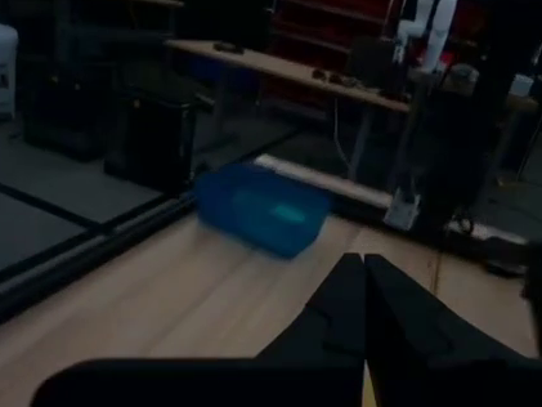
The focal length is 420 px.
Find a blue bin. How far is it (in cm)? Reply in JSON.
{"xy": [269, 195], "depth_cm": 69.4}
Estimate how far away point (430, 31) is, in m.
2.388
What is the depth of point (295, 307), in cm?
50.3
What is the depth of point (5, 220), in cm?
190.9
